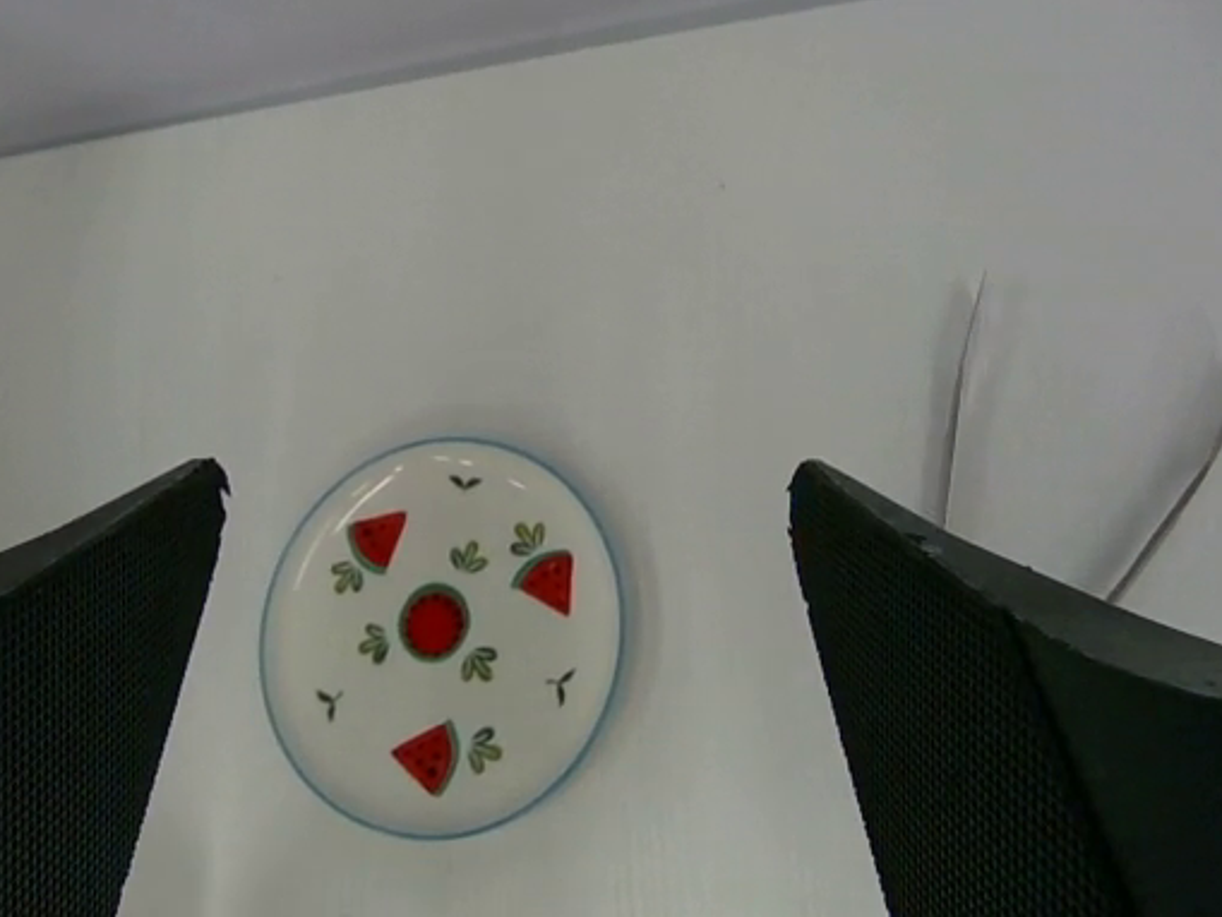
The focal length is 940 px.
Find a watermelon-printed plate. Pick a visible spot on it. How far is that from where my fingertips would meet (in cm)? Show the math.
Where the fingertips would meet: at (499, 477), depth ≈ 14.9 cm
Watermelon-printed plate: at (440, 618), depth ≈ 50.8 cm
Forward = object depth - fingertip depth = 50.8 - 14.9 = 35.9 cm
Right of the fingertips ≈ -4.1 cm
Down from the fingertips ≈ 12.5 cm
Total distance = sqrt(forward^2 + right^2 + down^2) = sqrt(35.9^2 + (-4.1)^2 + 12.5^2) = 38.2 cm
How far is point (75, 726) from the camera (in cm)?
10.2
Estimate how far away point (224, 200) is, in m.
0.688
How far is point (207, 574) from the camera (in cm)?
14.4
